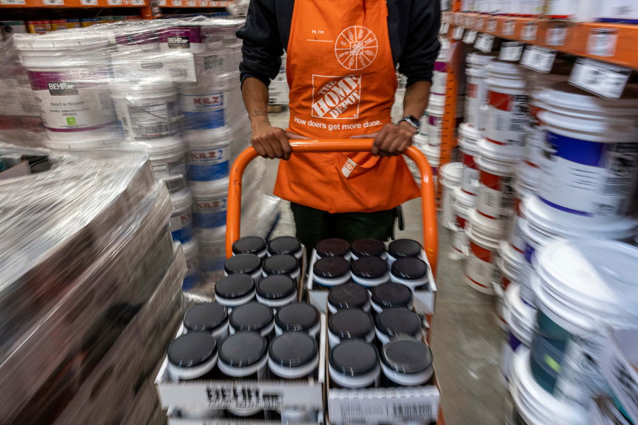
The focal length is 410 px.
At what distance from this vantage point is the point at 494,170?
5.86 feet

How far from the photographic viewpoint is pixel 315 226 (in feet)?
5.03

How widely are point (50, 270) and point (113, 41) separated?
1420mm

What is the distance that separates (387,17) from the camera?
1.23m

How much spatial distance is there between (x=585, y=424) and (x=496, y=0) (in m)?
1.45

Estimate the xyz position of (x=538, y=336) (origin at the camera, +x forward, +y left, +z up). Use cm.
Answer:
(80, -43, -24)

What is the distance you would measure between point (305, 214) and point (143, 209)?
676mm

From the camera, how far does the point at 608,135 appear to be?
0.86 meters

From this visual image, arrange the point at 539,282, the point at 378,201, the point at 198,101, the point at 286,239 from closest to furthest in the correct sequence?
the point at 539,282 < the point at 286,239 < the point at 378,201 < the point at 198,101

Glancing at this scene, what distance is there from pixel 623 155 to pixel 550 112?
0.62 ft

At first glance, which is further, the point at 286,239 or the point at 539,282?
the point at 286,239

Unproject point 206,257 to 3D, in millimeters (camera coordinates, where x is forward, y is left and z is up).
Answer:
(2129, 594, -236)

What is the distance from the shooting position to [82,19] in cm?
278

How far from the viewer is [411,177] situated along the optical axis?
145cm

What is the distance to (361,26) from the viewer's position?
122cm

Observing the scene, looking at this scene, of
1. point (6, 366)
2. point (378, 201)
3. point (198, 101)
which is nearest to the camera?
point (6, 366)

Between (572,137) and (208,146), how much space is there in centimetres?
150

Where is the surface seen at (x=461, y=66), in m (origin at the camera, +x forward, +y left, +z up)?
(2.67, -0.94, 0.97)

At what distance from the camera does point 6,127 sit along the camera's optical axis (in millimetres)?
1857

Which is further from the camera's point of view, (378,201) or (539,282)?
(378,201)

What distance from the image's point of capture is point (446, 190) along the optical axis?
2.74m

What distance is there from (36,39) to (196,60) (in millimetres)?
585
